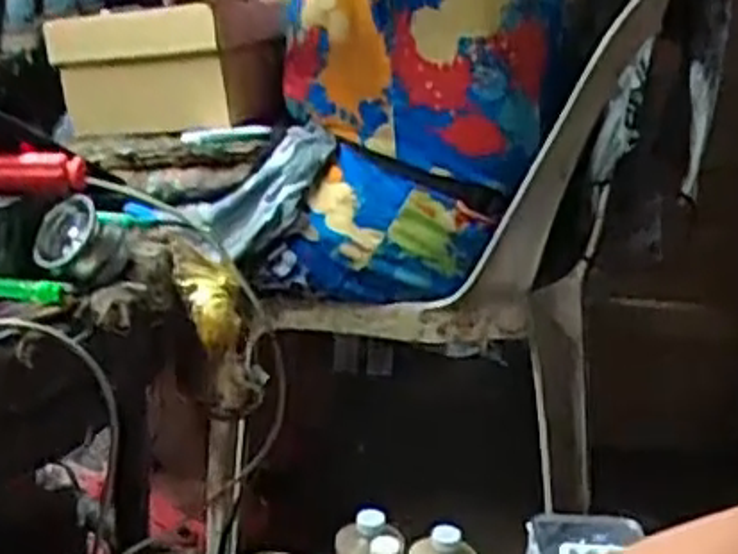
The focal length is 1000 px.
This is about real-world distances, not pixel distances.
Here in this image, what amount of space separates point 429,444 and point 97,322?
3.630 ft

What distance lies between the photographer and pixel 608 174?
1023 mm

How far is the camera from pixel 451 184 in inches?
38.44

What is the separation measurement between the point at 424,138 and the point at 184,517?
57.1 centimetres

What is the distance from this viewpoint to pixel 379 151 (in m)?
0.995

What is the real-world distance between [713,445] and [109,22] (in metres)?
1.080

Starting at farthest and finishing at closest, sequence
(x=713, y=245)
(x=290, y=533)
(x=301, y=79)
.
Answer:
(x=290, y=533) > (x=713, y=245) > (x=301, y=79)

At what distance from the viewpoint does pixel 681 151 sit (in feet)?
3.804

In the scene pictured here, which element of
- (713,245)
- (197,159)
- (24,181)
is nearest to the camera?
(24,181)

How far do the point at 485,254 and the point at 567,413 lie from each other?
0.325m

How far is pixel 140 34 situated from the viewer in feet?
3.306

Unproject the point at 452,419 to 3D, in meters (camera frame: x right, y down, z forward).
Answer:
(0.135, 0.228, 1.597)

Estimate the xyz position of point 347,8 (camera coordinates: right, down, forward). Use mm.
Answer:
(-21, -258, 955)

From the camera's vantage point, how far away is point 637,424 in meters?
1.467

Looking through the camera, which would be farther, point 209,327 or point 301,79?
point 301,79

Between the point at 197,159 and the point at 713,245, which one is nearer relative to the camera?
the point at 197,159

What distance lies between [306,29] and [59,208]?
495 millimetres

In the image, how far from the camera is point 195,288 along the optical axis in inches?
23.91

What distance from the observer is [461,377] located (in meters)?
1.611

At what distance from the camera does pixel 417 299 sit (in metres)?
0.999

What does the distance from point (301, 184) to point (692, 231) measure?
0.546 meters

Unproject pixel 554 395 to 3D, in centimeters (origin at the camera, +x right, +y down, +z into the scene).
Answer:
(22.3, 14.2, 119.0)

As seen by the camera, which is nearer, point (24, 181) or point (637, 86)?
point (24, 181)
